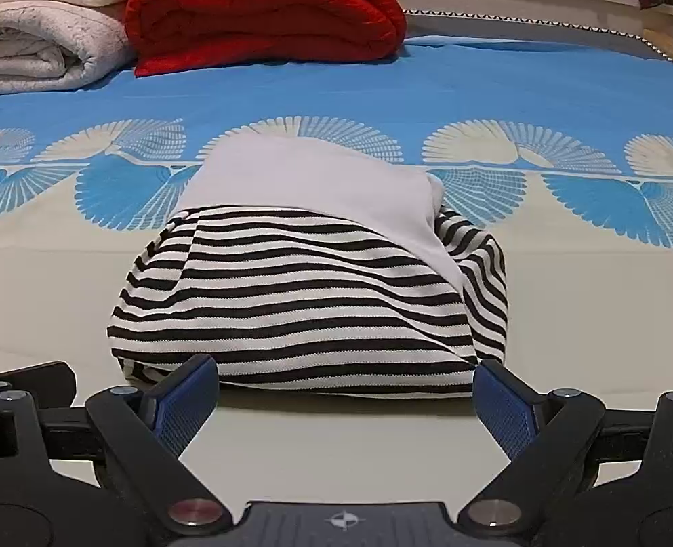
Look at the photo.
Q: I'm wondering how far the spot at (19, 302) is from the spot at (420, 130).
Options: 56.5 centimetres | 107.7 centimetres
A: 56.5 centimetres
Q: Compare the depth of the spot at (454, 184) and the spot at (420, 130); which is closer to the camera?
Options: the spot at (420, 130) | the spot at (454, 184)
A: the spot at (454, 184)
Q: How far off is the spot at (636, 112) from whoever took this picture?
Options: 41.9 centimetres | 76.9 centimetres
A: 76.9 centimetres
Q: Find the distance between the spot at (19, 302) and the camera.
Options: 28.7 centimetres | 43.0 centimetres
A: 43.0 centimetres
Q: The spot at (655, 5) is how far from the camera?
Options: 57.6 centimetres | 118.1 centimetres
A: 118.1 centimetres
Q: Along the viewing direction, how far away is the spot at (534, 22)?
Options: 1318.1 centimetres | 276.5 centimetres | 126.6 centimetres | 603.7 centimetres
A: 126.6 centimetres
Q: What distance is the spot at (288, 310) from the camera at?
Options: 16.0 centimetres | 72.0 centimetres | 34.0 centimetres
A: 34.0 centimetres
Q: Give the 3D distance separating the spot at (454, 184) and the spot at (288, 310).
Options: 3.4 centimetres | 15.3 centimetres | 7.2 centimetres | 32.3 centimetres
A: 32.3 centimetres
